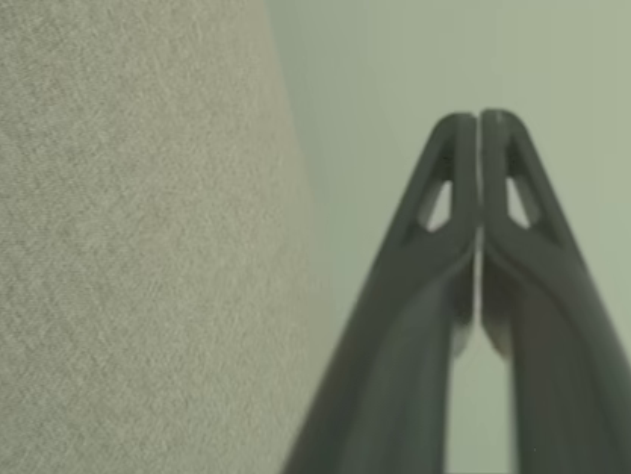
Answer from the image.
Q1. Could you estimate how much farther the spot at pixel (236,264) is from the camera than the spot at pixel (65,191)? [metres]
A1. 0.139m

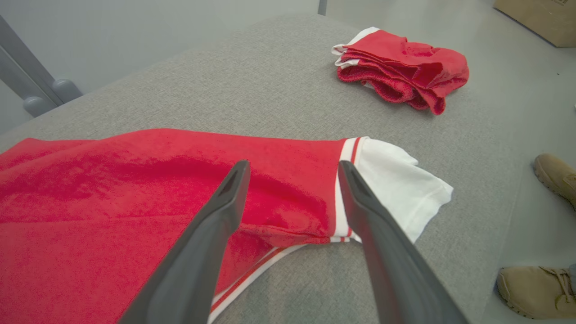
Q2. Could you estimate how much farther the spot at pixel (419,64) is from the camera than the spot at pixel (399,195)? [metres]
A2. 0.043m

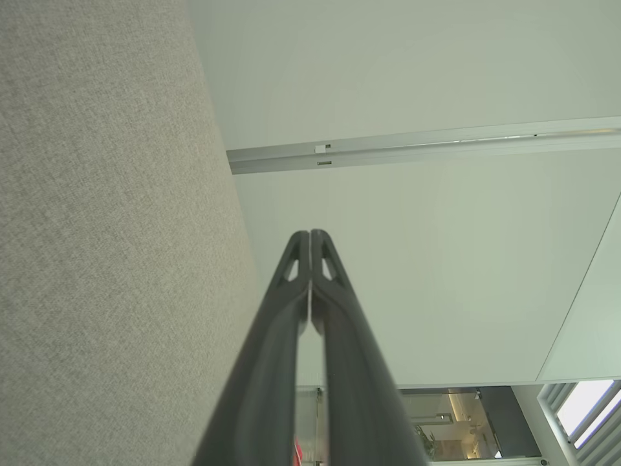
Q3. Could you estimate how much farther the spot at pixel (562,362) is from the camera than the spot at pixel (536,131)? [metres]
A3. 0.473m

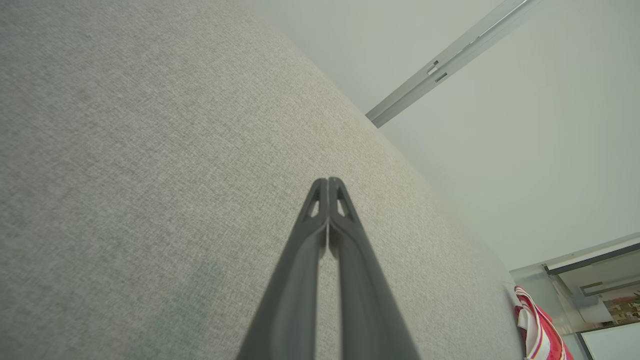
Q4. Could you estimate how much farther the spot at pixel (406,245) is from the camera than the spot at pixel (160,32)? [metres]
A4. 0.083m

